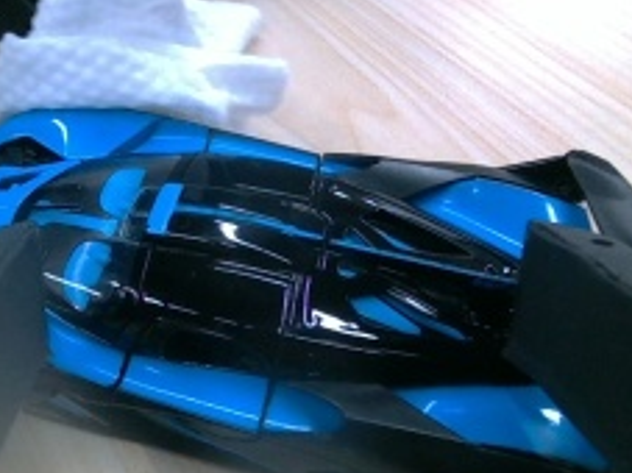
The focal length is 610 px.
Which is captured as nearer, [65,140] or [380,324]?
[380,324]

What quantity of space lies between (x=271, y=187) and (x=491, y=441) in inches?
2.16

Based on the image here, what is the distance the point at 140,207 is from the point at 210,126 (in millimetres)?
35

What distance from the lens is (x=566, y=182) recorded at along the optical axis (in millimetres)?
123

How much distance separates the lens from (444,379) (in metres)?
0.101

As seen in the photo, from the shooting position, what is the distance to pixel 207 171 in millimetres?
115

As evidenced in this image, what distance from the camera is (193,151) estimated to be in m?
0.124

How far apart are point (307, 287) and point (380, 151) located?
7.5cm

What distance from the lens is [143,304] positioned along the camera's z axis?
0.101 m

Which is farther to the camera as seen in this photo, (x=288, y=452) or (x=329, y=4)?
(x=329, y=4)

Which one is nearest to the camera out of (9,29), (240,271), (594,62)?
(240,271)

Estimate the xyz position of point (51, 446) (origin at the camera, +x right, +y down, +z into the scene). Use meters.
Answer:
(-0.051, 0.041, 0.112)

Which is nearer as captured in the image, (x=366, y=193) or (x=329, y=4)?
(x=366, y=193)

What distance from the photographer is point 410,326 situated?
4.06 inches

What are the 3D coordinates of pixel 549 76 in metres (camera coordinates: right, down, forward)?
(0.069, -0.048, 0.192)

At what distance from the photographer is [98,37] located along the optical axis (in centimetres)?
12.6

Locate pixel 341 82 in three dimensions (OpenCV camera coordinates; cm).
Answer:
(0.7, -4.6, 18.2)

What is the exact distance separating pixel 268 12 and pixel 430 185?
106 mm

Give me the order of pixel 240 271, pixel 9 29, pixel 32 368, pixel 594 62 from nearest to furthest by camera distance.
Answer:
1. pixel 32 368
2. pixel 240 271
3. pixel 9 29
4. pixel 594 62

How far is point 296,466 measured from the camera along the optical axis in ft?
0.337

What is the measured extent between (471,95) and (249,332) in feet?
0.382

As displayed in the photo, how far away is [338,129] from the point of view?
170mm
